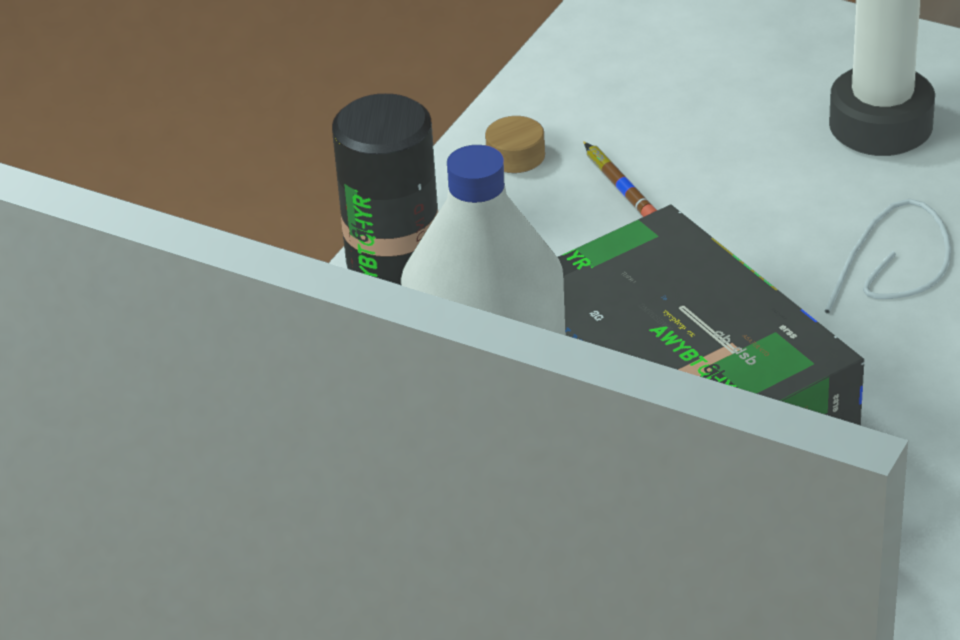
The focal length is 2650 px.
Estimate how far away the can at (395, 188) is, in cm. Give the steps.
Actual size ≈ 6.4 cm
Edge pixels: (339, 193), (435, 186)
Apparent size = √((435 - 339)² + (193 - 186)²) = 96 px
Depth = focal length · actual size / apparent size = 2650 · 6.4 / 96 = 176.7 cm
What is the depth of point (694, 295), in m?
1.67
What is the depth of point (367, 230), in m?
1.77
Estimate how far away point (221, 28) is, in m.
3.40
